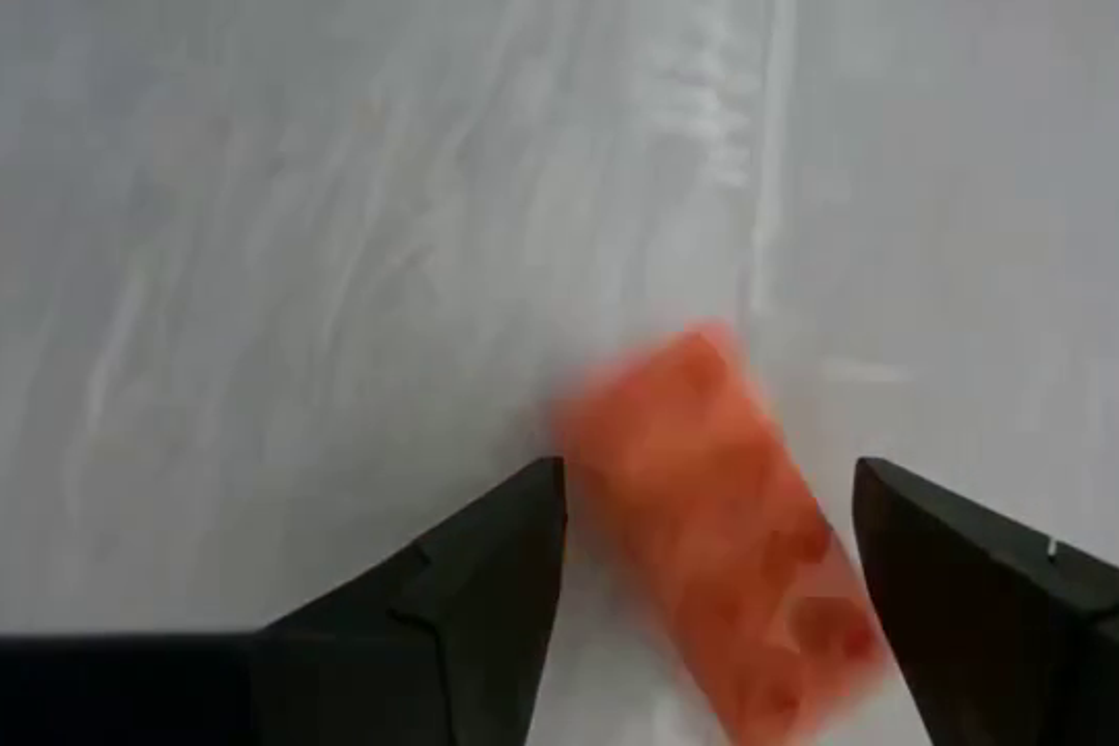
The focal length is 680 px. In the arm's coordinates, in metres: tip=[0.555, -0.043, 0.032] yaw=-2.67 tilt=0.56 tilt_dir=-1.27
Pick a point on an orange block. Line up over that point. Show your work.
Orange block: pixel (680, 465)
Spot straight below the gripper: (710, 491)
Error right in the image ≈ -0.005 m
Error up in the image ≈ 0.004 m
Image right, in the arm's axes = (cos(yaw), sin(yaw)) = (cos(-2.67), sin(-2.67)) = (-0.891, -0.454)
Image up, in the arm's axes = (-sin(yaw), cos(yaw)) = (0.454, -0.891)
Move = error right · image right + error up · image up = -0.005 · (-0.891, -0.454) + 0.004 · (0.454, -0.891) = (0.006, -0.001) m
New position = tip + move = (0.555, -0.043) + (0.006, -0.001) = (0.561, -0.044) m
Length of the move = √(0.006² + (-0.001)²) = 0.006 m
Lined up before the move (within 0.02 m)? 0.006 < 0.02, so yes
